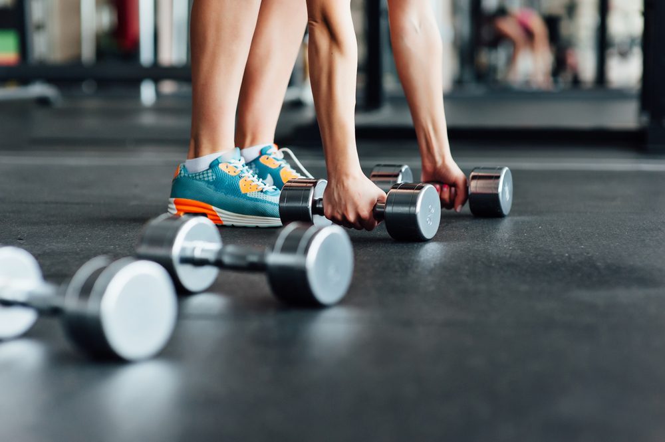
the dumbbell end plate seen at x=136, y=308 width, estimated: 0.1 metres
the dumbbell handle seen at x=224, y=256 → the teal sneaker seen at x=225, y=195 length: 0.5 metres
